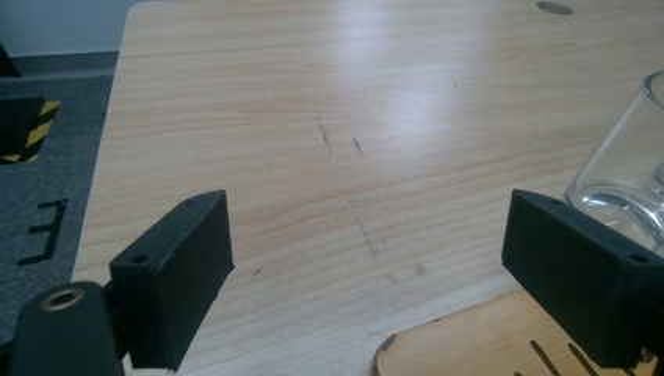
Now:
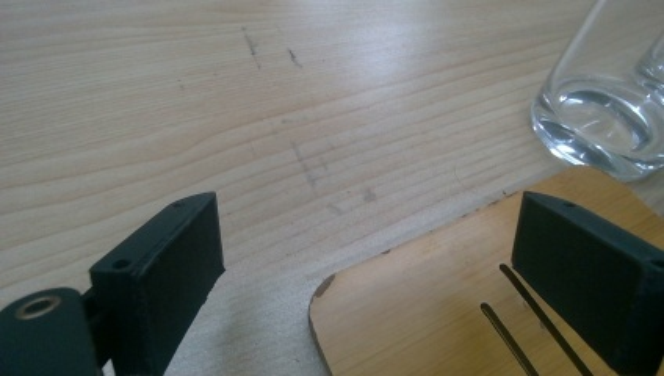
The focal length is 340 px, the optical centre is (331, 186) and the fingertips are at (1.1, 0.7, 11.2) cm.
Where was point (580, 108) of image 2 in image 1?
[600, 209]
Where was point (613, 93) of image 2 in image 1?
[630, 198]
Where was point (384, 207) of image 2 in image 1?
[433, 281]
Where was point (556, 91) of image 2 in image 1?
[580, 192]
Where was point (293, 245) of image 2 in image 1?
[359, 306]
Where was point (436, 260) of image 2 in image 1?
[477, 331]
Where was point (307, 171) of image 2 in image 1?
[370, 244]
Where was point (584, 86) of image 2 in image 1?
[605, 190]
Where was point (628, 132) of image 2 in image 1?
[645, 234]
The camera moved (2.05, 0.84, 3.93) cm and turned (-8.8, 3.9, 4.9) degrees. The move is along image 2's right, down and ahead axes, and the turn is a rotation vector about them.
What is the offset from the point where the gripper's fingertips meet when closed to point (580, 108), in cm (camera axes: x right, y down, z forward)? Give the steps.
Match in image 1: (600, 209)
Lens distortion: small
Corrected for the turn = (600, 209) rotated by (8.8, -3.9, -4.9) degrees = (565, 136)
Disparity in y = 136 - 108 = 28 px
Pixels from centre = 136 - 186 = -50 px
Depth = (focal length × move down - pixels from centre × move ahead) / disparity = (340 × 0.84 - (-50) × 3.93) / 28 = (285.6 - (-196.5)) / 28 = 482.1 / 28 = 17.2 cm
Right of the camera = (x - centre x) × depth / focal length = (580 - 331) × 17.2 / 340 = 12.6 cm
Down from the camera = (y - centre y) × depth / focal length = (108 - 186) × 17.2 / 340 = -3.9 cm
From the fingertips = (right, down, depth) - fingertips = (12.6, -3.9, 17.2) - (1.1, 0.7, 11.2) = (11.5, -4.6, 6.0) cm
Between the fingers? no
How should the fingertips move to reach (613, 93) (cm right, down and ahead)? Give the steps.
Match in image 1: (630, 198)
Lens distortion: small
Corrected for the turn = (630, 198) rotated by (8.8, -3.9, -4.9) degrees = (592, 123)
Disparity in y = 123 - 93 = 30 px
Pixels from centre = 123 - 186 = -63 px
Depth = (focal length × move down - pixels from centre × move ahead) / disparity = (340 × 0.84 - (-63) × 3.93) / 30 = (285.6 - (-247.59)) / 30 = 533.19 / 30 = 17.8 cm
Right of the camera ≈ 14.9 cm
Down from the camera ≈ -5.0 cm
From the fingertips = (right, down, depth) - fingertips = (14.9, -5.0, 17.8) - (1.1, 0.7, 11.2) = (13.8, -5.7, 6.6) cm
Between the fingers? no
